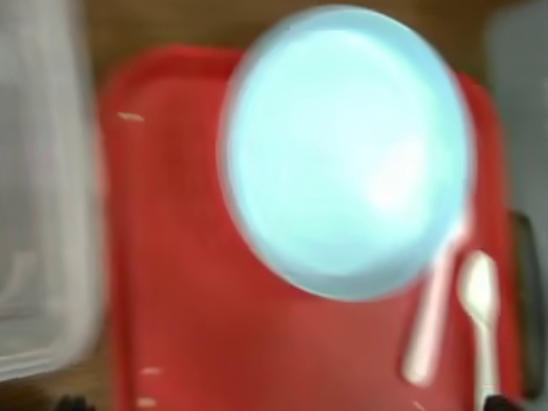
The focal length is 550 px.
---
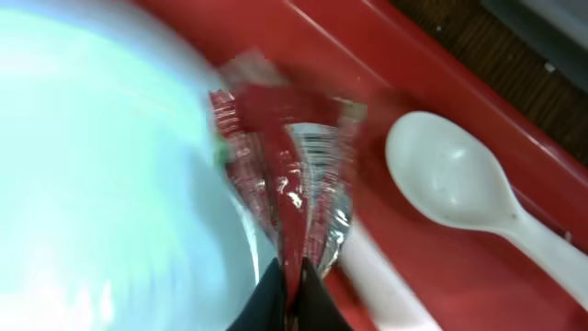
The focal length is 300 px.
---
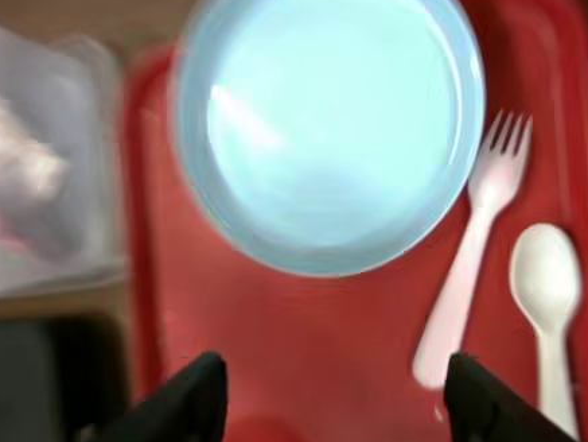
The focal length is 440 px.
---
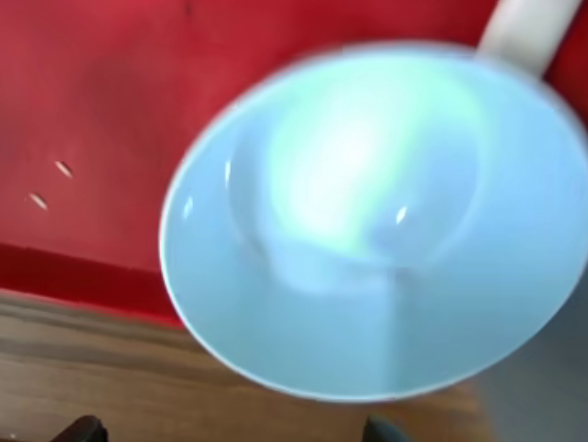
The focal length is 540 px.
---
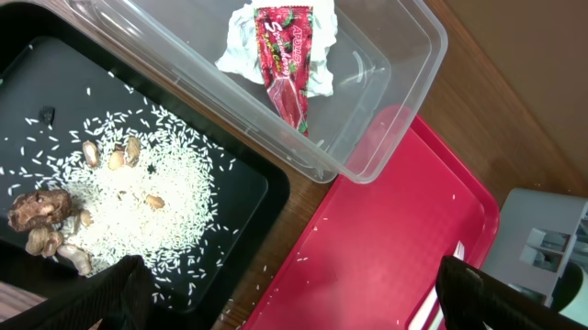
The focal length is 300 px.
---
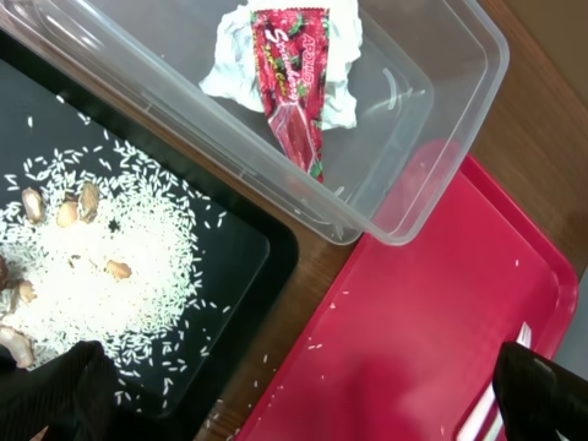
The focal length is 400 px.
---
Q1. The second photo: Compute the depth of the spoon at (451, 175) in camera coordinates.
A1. 10.5 cm

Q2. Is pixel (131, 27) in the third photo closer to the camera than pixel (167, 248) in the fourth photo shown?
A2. no

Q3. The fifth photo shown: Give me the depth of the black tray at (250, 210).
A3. 32.5 cm

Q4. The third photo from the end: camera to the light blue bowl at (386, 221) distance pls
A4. 19.9 cm

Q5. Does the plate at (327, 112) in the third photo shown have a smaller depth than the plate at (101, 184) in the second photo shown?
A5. no

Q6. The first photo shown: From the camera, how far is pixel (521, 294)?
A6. 42.2 cm

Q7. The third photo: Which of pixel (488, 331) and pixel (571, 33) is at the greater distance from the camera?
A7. pixel (488, 331)

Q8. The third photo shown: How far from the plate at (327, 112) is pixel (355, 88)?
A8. 2.2 cm

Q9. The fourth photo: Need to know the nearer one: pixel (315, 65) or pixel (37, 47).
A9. pixel (315, 65)

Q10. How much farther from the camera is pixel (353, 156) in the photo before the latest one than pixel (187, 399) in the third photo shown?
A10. 25.2 cm

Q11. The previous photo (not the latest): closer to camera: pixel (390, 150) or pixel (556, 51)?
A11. pixel (390, 150)

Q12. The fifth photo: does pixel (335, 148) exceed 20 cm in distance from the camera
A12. yes

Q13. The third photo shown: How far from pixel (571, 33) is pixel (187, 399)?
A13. 23.4 cm

